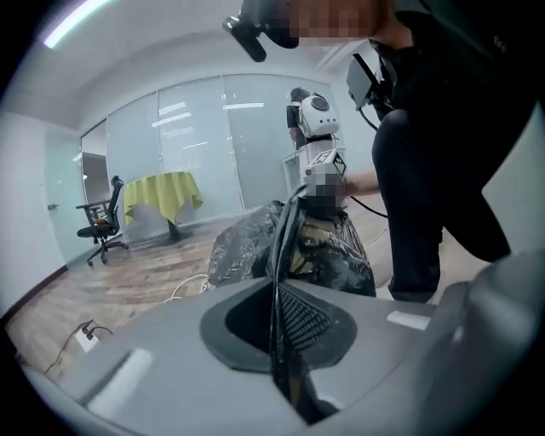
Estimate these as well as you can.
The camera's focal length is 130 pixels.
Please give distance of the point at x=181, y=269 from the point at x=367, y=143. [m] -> 2.654 m.
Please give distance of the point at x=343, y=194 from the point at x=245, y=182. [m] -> 1.834 m.
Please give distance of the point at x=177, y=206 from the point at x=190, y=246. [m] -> 0.414 m.
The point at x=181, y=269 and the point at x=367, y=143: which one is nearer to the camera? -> The point at x=181, y=269.
